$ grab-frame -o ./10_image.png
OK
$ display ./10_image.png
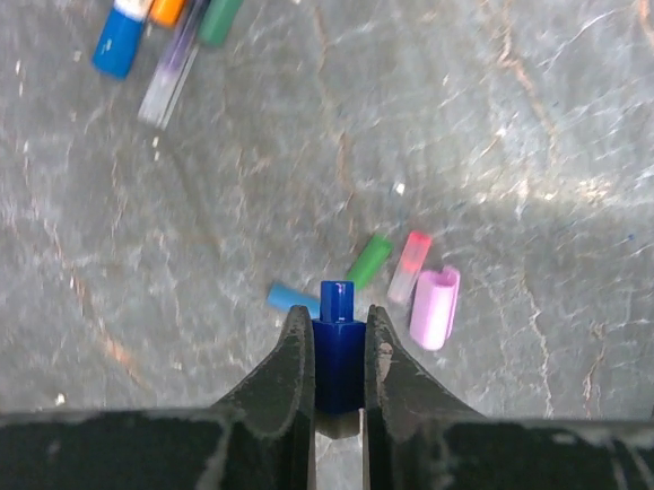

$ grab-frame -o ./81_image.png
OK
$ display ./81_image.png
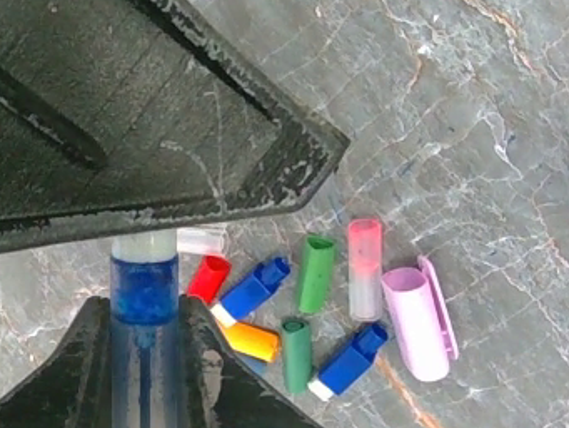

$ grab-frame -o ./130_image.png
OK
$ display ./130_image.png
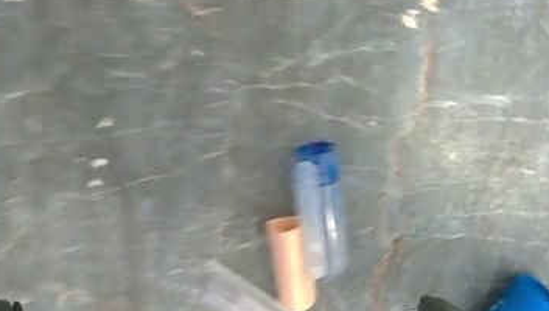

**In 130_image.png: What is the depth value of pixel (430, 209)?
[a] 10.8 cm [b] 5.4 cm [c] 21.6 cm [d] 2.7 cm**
[c] 21.6 cm

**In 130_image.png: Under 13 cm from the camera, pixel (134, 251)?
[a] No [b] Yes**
[a] No

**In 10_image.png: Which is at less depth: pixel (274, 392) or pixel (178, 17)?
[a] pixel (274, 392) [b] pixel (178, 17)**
[a] pixel (274, 392)

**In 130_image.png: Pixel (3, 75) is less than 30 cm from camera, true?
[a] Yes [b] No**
[a] Yes

